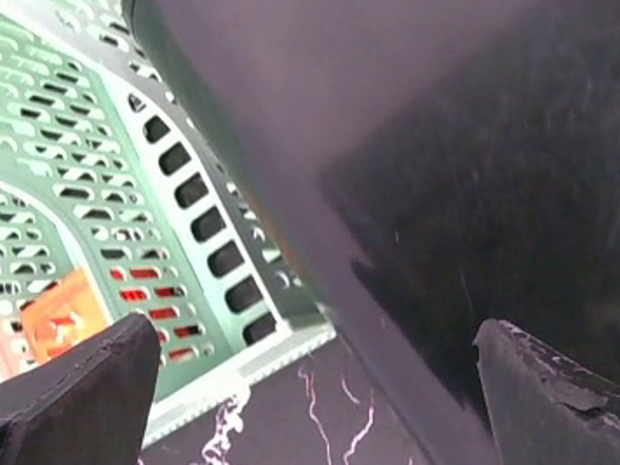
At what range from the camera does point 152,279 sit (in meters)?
0.367

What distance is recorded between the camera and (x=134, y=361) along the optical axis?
5.20 inches

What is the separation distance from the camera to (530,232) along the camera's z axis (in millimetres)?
151

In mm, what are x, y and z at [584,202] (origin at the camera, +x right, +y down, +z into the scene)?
(60, -6, 146)

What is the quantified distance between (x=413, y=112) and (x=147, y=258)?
244 mm

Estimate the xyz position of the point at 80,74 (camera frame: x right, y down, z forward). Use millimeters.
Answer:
(-140, -97, 420)

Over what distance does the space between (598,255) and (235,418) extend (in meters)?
0.290

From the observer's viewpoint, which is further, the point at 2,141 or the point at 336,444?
the point at 336,444

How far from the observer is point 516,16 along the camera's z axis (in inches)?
6.03

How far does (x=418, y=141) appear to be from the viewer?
16.3 centimetres

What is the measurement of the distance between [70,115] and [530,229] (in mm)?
306

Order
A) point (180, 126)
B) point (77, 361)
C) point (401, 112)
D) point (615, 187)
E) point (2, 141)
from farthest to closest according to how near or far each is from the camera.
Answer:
1. point (2, 141)
2. point (180, 126)
3. point (401, 112)
4. point (615, 187)
5. point (77, 361)

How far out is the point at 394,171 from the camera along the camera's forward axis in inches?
6.51

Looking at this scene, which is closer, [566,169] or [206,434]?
[566,169]

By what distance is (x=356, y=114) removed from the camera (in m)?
0.170

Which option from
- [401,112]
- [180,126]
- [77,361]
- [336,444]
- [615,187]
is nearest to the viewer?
[77,361]

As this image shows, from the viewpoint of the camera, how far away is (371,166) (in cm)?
16.8

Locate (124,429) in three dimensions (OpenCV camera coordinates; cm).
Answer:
(-3.4, 3.6, 12.5)

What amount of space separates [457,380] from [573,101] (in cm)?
7.0

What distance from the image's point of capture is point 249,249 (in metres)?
0.294

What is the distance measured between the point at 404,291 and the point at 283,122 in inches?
2.15

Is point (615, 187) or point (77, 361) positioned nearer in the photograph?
point (77, 361)

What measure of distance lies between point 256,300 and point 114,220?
0.090 meters
